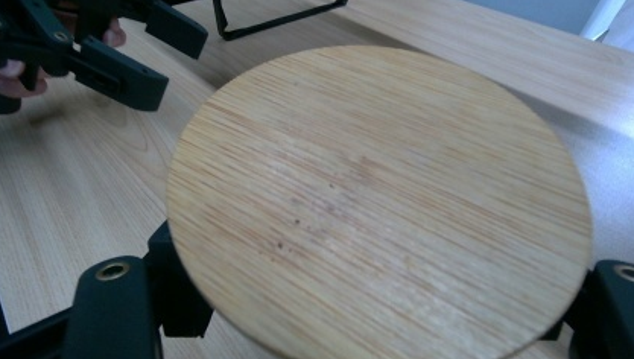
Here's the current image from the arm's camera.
Quick one: the spot at pixel (98, 14) or the spot at pixel (52, 291), which is farther out from the camera?
The spot at pixel (98, 14)
Estimate the depth separation of the spot at pixel (158, 37) relative to the spot at pixel (17, 215). In centimeters, please. Say it as you would aloud.
Four centimetres
Nearer to camera: the spot at pixel (164, 312), or the spot at pixel (508, 294)?
The spot at pixel (508, 294)
How far away does the spot at pixel (417, 108) sit from the point where this was shot? In centimeters, please. Say it as you would aloud.
Eight centimetres
Between the spot at pixel (508, 294) and the spot at pixel (158, 37), how far is it? In centimeters, please. Say it as you would aloud.
Twenty-six centimetres
